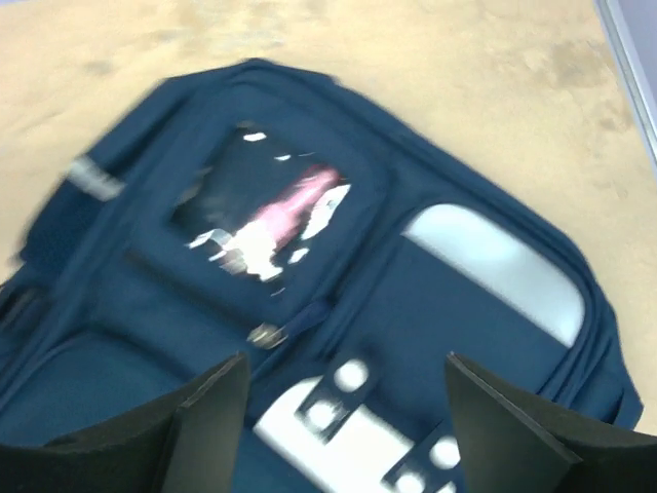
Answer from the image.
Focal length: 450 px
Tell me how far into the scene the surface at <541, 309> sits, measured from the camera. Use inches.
9.4 inches
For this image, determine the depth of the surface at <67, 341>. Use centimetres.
26.6 centimetres
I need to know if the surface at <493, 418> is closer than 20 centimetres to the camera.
yes
